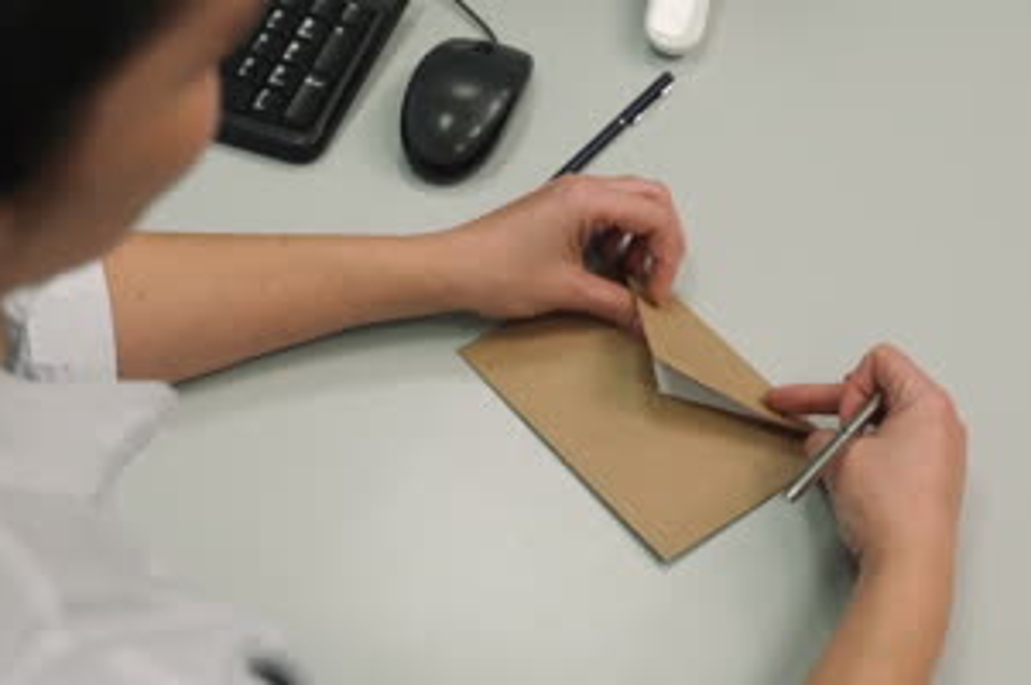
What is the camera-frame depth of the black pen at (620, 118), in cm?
76.2
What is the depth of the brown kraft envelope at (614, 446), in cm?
63.4
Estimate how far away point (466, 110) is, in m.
0.740
